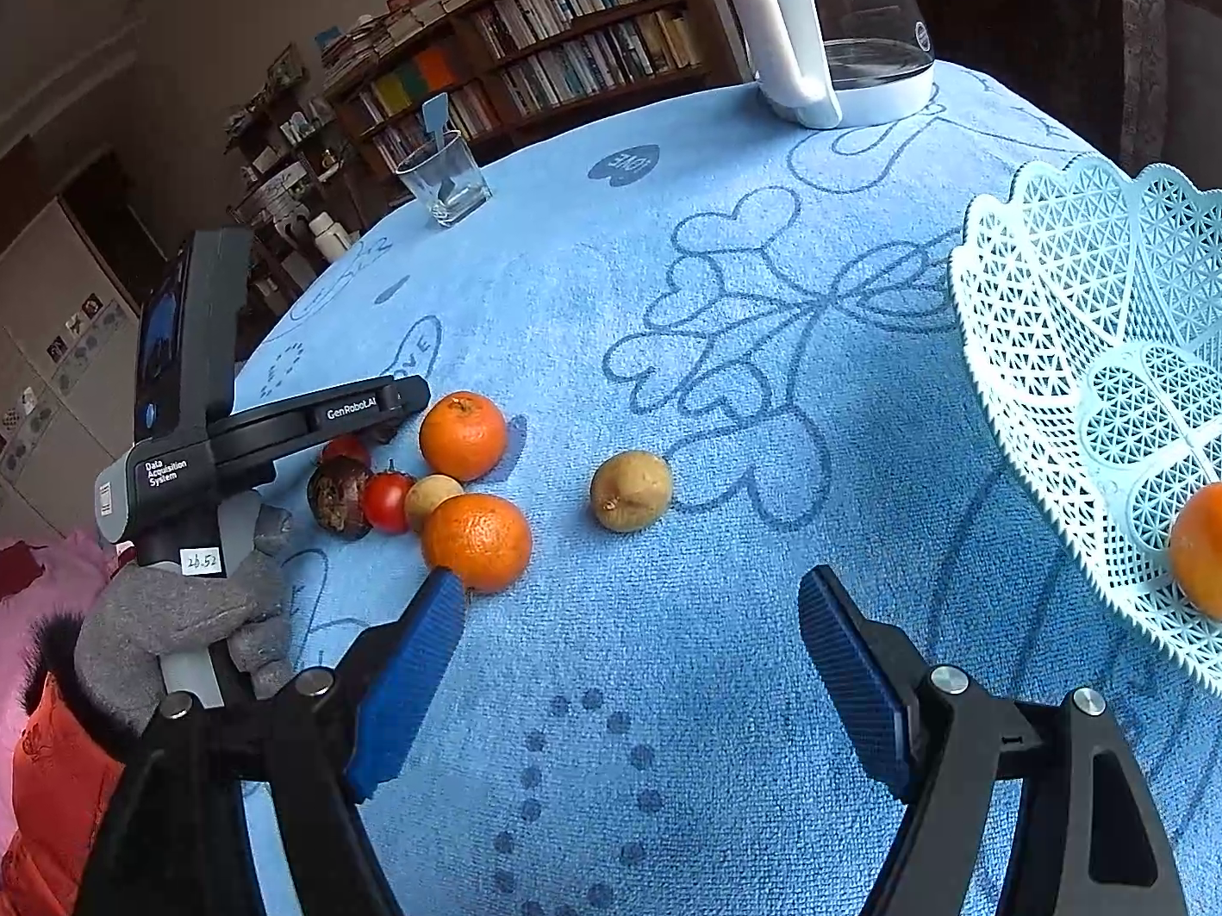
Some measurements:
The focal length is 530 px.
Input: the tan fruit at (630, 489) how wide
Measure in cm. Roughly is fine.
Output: 3 cm
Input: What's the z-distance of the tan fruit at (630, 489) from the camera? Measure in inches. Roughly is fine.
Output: 7 in
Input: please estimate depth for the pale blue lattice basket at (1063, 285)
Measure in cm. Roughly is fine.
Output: 15 cm
